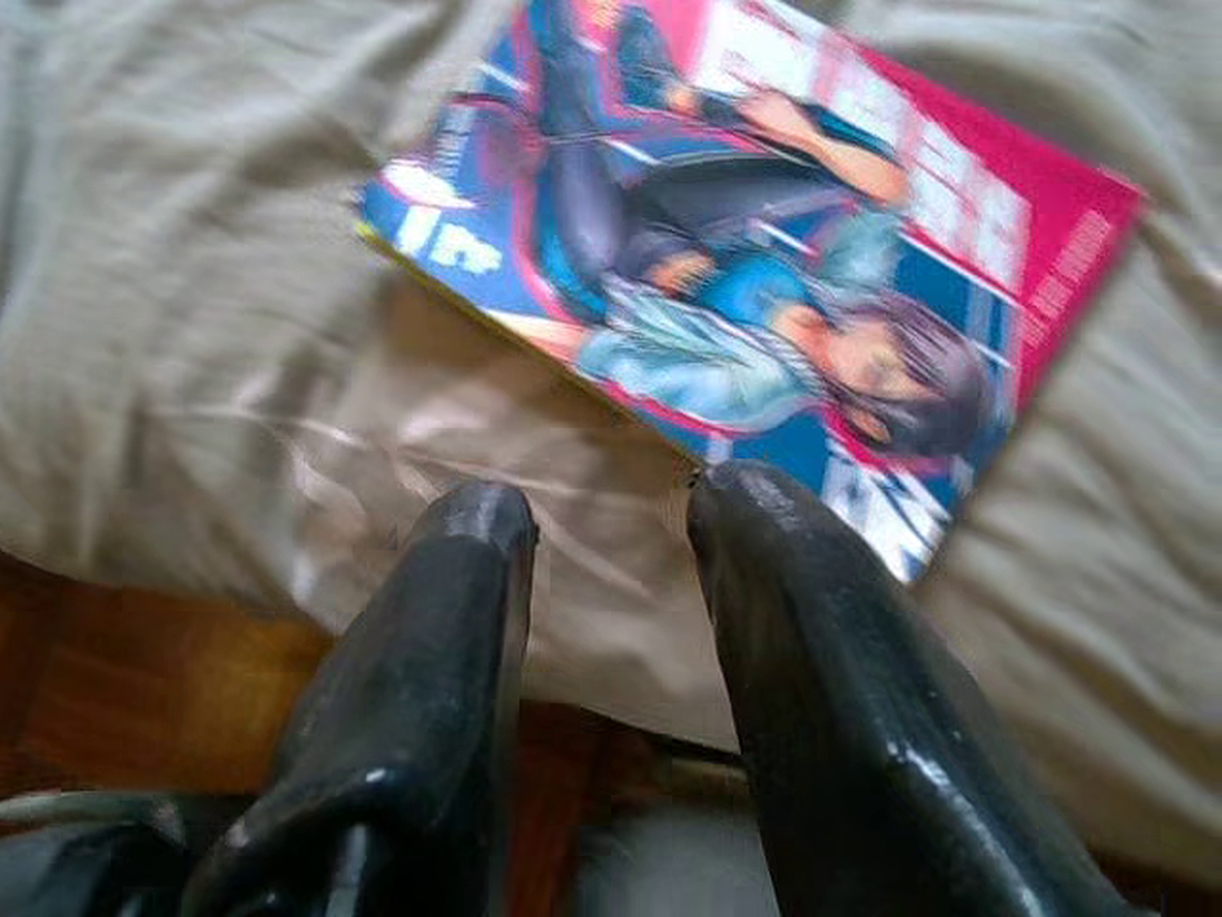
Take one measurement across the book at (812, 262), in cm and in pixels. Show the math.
Actual size ≈ 21.5 cm
Edge pixels: (477, 66), (1032, 391)
Size in the image = sqrt((1032 - 477)^2 + (391 - 66)^2) = 643 px
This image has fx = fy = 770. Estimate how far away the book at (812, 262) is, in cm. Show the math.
Depth = focal length * actual size / size in the image = 770 * 21.5 / 643 = 25.7 cm
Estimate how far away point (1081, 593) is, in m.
0.25
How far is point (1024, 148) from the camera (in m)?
0.25
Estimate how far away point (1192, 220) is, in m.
0.25
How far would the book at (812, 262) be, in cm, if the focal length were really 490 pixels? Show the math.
Depth = focal length * actual size / size in the image = 490 * 21.5 / 643 = 16.4 cm
